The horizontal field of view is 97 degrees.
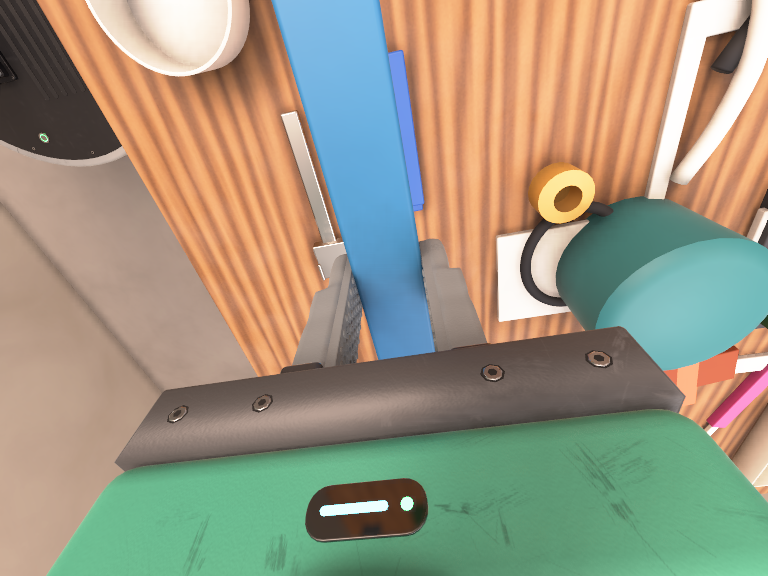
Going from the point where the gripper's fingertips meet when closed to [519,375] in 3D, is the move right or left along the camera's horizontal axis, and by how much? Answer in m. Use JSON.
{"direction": "right", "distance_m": 0.024}

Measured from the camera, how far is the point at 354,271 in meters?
0.144

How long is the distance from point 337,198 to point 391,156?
0.025m

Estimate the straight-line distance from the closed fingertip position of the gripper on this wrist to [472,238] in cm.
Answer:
23.8

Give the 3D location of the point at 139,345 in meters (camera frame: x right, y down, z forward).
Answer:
(-1.084, 0.255, 1.510)

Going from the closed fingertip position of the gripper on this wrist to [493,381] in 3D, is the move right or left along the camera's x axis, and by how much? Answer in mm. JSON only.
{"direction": "right", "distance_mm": 19}

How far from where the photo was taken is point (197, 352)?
153.1 cm

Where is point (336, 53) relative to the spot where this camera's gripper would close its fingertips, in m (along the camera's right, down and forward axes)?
(-0.017, -0.059, -0.063)

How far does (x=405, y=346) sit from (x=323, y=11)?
0.131 meters

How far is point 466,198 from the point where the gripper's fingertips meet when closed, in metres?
0.222

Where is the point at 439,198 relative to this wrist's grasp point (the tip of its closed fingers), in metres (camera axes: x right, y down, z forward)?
(0.055, -0.082, 0.189)

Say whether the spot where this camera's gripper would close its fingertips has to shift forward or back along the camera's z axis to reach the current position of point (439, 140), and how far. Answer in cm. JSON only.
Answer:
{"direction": "forward", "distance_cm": 15.8}

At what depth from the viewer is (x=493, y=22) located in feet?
0.897

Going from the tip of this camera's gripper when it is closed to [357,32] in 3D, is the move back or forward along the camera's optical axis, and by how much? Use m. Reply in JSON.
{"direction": "back", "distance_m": 0.066}

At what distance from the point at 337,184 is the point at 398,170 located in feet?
0.074

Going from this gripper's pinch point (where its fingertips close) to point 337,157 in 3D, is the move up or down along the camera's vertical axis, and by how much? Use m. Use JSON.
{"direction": "up", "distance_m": 0.034}

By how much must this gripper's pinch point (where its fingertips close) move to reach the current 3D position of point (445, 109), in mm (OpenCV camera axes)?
(52, -150, 144)

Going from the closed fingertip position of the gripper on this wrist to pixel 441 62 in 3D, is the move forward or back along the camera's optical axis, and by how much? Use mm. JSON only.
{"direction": "forward", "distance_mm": 124}

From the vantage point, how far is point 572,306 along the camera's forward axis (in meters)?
0.365

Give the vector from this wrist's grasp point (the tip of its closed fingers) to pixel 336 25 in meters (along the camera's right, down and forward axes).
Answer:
(-0.017, -0.064, -0.067)
